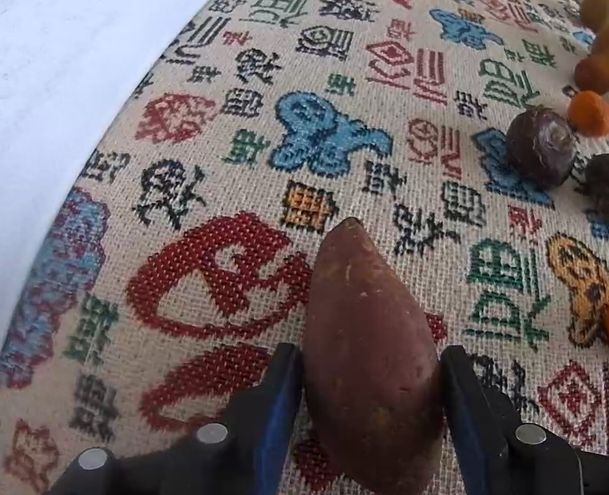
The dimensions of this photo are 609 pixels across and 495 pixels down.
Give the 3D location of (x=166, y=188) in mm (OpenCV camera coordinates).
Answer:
(-61, -25, 174)

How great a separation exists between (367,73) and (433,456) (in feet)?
0.673

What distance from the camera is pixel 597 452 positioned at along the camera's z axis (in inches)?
4.56

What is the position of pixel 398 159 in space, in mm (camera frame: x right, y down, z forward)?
(44, -42, 189)

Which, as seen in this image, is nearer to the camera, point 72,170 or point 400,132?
point 72,170

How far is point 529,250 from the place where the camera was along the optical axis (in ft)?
0.542

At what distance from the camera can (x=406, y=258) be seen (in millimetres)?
160

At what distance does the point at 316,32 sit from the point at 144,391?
23.6 cm

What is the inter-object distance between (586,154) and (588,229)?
0.209 ft

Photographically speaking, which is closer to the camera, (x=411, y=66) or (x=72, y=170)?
(x=72, y=170)

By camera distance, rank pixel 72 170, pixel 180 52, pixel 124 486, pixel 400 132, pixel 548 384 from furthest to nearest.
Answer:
pixel 180 52 > pixel 400 132 > pixel 72 170 > pixel 548 384 > pixel 124 486

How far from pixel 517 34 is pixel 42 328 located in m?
0.382

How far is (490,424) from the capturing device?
78 millimetres

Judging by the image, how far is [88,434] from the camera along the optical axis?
11.8 centimetres

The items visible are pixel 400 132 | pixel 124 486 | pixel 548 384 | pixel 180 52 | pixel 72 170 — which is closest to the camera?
pixel 124 486

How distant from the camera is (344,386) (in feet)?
0.327

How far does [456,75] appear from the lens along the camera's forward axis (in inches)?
9.23

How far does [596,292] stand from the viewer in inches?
6.09

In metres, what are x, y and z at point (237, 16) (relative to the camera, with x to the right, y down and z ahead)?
(-0.053, -0.163, 0.259)

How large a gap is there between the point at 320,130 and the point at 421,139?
0.169 feet

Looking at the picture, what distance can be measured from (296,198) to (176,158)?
0.201ft

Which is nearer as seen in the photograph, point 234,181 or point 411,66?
point 234,181

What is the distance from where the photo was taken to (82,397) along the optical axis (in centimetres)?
12.5
